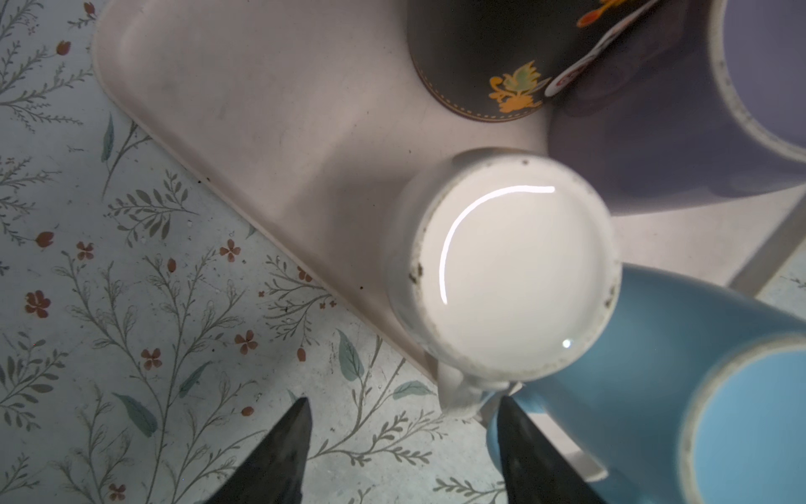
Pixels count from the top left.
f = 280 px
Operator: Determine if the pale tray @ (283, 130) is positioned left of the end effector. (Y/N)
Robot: Y
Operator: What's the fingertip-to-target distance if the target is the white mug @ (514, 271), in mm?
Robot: 59 mm.
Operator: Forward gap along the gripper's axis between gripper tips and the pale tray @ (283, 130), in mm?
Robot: The pale tray @ (283, 130) is 121 mm ahead.
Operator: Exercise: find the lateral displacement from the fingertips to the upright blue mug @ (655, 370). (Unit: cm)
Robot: It's 7.0 cm to the right.
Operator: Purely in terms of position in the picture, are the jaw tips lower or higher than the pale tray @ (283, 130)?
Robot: In the picture, the jaw tips appear lower than the pale tray @ (283, 130).
